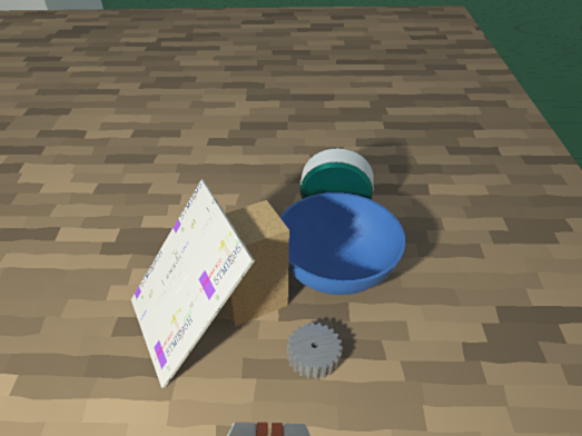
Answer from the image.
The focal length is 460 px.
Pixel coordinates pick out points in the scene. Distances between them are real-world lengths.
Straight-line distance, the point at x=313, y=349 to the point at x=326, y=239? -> 6 inches.
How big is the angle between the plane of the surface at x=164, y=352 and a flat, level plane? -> 52 degrees.
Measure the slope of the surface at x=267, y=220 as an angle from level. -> 0 degrees.
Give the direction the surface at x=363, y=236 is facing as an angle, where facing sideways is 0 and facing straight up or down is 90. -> 42 degrees.
